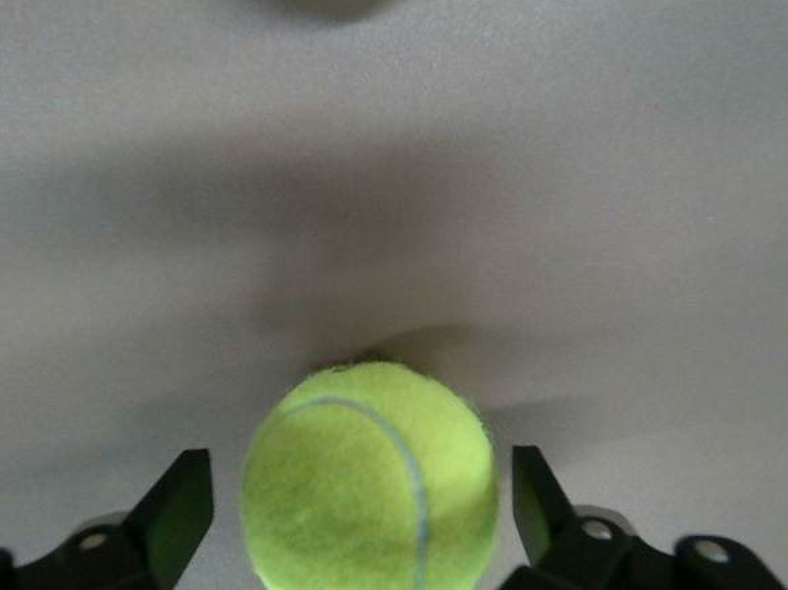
Distance from the claw tips to the ball at (x=366, y=475) is estimated at 2.0 inches.
